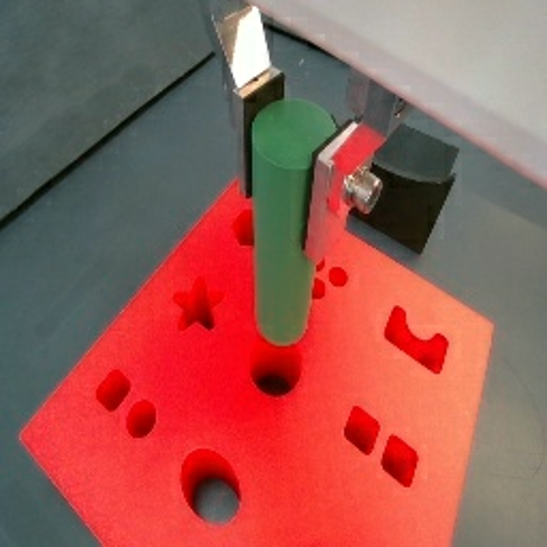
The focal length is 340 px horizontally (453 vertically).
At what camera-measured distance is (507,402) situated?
26.7 cm

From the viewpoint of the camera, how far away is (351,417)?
8.55 inches

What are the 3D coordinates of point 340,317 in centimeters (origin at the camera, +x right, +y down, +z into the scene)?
(5.3, 2.2, 24.0)

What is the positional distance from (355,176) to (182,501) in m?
0.16

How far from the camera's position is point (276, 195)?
125 millimetres

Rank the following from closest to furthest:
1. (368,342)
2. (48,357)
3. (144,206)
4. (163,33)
(368,342) → (48,357) → (144,206) → (163,33)

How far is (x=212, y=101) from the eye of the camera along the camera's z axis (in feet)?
1.50

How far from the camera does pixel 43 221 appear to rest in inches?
13.49

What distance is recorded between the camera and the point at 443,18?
0.06m

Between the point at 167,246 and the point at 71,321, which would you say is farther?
the point at 167,246

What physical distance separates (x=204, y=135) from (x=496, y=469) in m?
0.39

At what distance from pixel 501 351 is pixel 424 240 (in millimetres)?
98

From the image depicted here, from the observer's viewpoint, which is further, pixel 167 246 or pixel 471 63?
pixel 167 246

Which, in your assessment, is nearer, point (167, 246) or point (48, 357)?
point (48, 357)

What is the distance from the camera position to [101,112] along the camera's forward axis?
399 millimetres

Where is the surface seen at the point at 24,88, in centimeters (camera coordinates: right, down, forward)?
(-25.5, -14.8, 34.9)

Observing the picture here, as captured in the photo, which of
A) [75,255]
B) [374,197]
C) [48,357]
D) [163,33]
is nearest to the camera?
[374,197]

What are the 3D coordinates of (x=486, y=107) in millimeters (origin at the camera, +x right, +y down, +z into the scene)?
(41, -23, 62)

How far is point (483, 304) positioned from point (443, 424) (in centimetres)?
15.0

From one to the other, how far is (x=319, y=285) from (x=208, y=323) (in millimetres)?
91

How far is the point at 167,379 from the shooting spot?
0.701ft

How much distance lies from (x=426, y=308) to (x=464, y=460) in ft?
0.27

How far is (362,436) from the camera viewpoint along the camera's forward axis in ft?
0.71
